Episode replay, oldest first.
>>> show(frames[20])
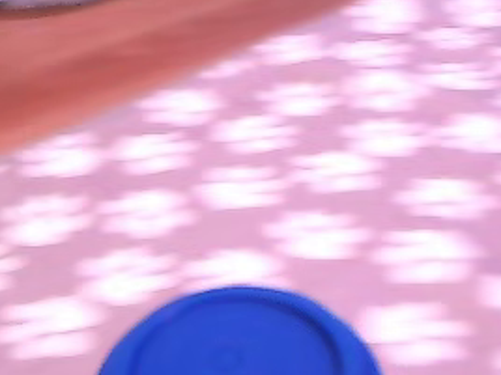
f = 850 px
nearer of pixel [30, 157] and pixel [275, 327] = pixel [275, 327]
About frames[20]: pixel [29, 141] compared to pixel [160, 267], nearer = pixel [160, 267]
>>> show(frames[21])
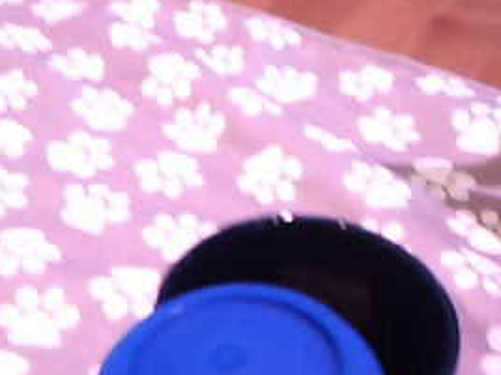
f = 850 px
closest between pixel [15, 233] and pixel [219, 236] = pixel [219, 236]
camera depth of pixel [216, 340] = 3.9 inches
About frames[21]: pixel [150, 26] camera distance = 20.1 inches
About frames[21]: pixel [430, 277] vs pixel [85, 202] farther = pixel [85, 202]
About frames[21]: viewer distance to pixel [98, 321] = 13.3 inches
